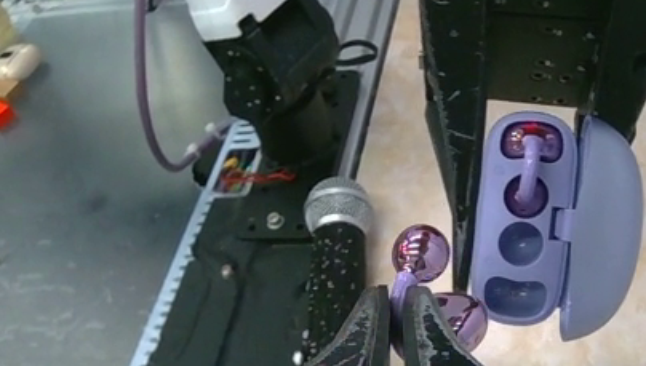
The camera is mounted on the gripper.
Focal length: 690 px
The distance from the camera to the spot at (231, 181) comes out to 60.9 cm.
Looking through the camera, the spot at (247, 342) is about 49.3 cm away.
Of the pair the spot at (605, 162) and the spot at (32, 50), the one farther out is the spot at (32, 50).
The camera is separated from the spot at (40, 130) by 74.4 cm.
